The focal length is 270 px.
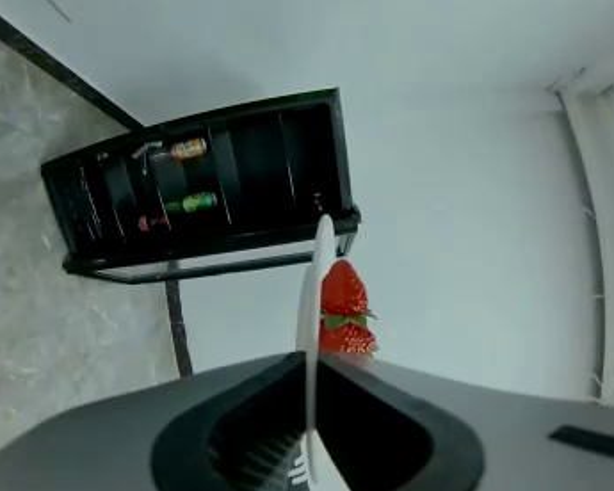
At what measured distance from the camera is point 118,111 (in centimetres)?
104.0

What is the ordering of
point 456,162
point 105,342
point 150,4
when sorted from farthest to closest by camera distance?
point 456,162
point 105,342
point 150,4

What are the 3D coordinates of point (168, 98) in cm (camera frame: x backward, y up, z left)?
(-106.8, 67.6, 65.3)

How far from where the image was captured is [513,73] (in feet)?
3.543

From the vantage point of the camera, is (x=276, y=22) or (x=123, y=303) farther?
(x=123, y=303)

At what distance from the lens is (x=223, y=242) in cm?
76.9

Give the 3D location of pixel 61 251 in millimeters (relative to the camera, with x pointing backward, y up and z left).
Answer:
(-803, -39, 913)

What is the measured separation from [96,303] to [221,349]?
666mm

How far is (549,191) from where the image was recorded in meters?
1.242

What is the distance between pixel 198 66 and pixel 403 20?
82.2cm

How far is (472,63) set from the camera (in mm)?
1007

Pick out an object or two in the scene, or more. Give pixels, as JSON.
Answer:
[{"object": "plate", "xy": [315, 305]}]

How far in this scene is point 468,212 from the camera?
1.287 metres

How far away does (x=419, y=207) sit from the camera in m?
1.313

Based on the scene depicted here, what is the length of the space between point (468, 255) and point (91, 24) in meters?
1.868

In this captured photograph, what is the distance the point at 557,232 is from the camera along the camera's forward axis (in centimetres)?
123.0

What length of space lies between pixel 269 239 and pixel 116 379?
955 mm

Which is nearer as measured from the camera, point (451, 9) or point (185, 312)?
point (451, 9)
